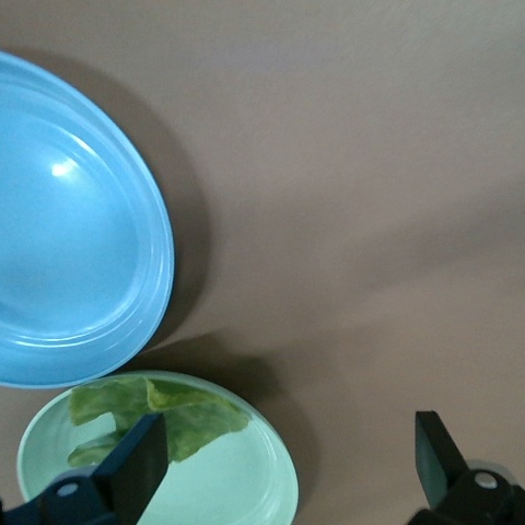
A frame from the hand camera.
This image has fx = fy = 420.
Input: If the blue plate at pixel (70,245) were shoved to the left across the picture, would it head toward the middle or the edge?
Output: The edge
Input: Answer true or false: in the wrist camera view, the gripper is to the left of the crinkled green lettuce.
Output: False
